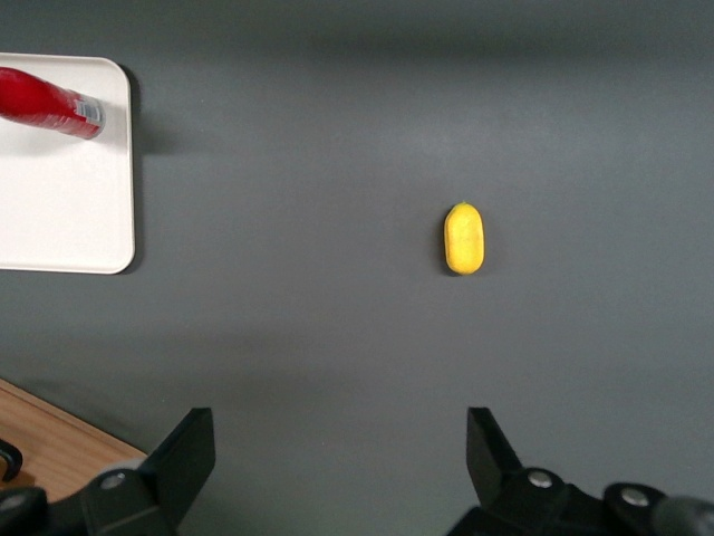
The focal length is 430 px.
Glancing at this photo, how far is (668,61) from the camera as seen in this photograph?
20.87 inches

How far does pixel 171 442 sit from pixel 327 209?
0.45 metres

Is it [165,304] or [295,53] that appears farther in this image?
[165,304]

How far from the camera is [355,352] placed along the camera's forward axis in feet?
1.89

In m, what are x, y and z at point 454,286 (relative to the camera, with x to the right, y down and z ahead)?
(0.121, 0.023, 0.565)

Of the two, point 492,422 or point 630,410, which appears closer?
point 492,422

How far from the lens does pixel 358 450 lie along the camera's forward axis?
23.39 inches

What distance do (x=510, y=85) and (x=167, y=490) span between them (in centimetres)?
56.1

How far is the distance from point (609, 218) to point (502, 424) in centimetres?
31.1

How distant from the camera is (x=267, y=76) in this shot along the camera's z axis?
52.9cm

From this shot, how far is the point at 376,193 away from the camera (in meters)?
0.55

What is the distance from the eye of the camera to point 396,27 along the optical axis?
523mm

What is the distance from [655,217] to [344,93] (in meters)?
0.43

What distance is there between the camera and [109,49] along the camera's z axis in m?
0.53

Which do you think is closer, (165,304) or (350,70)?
(350,70)

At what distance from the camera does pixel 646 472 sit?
1.973ft

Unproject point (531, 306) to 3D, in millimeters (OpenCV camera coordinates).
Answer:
(225, 50, 569)
